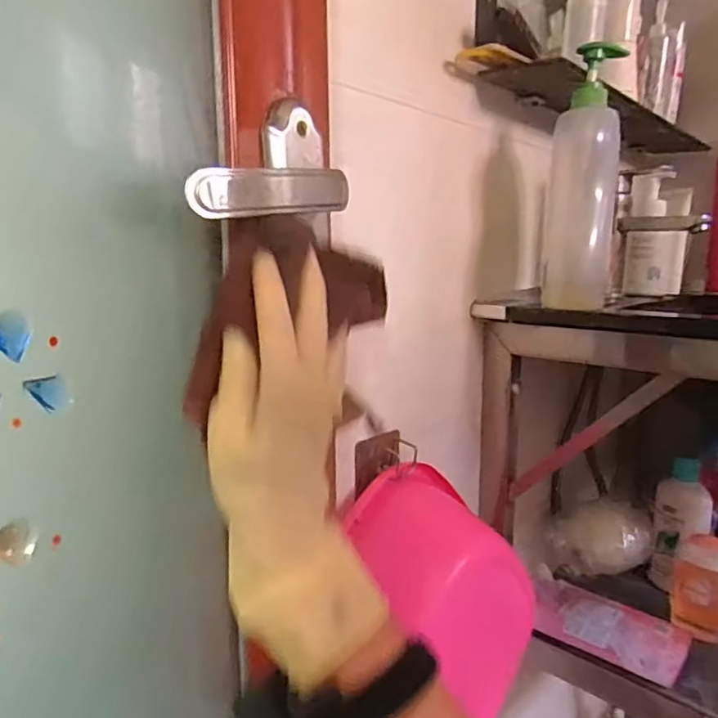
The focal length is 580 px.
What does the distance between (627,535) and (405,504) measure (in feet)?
1.44

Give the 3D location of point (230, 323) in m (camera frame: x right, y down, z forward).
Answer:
(-0.069, -0.019, 0.314)

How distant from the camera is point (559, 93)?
2.283 feet

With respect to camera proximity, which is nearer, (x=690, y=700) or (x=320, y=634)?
(x=320, y=634)

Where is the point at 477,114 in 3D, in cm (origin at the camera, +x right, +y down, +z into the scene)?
(13.2, -27.3, 65.2)

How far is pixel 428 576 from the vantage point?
499 mm

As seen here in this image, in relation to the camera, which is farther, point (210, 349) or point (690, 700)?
point (690, 700)

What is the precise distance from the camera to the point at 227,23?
0.32 meters

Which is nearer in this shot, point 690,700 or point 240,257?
point 240,257

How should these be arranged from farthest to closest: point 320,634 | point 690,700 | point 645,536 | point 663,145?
point 663,145
point 645,536
point 690,700
point 320,634

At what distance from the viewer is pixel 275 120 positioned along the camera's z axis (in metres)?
0.34

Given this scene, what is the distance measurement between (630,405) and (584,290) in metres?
0.13

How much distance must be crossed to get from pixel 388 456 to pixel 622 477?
54.1cm

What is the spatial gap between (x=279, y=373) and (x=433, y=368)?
13.98 inches

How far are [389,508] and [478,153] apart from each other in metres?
0.40

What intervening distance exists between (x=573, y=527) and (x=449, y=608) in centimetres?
39.4

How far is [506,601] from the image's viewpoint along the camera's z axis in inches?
21.07

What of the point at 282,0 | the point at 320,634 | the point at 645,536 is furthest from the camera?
the point at 645,536

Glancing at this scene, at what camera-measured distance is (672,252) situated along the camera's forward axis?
903 millimetres

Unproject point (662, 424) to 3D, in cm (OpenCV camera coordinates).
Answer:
(46.3, 10.0, 88.9)

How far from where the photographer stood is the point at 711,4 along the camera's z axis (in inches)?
36.75

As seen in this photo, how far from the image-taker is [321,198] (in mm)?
348

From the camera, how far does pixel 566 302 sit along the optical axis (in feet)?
2.04
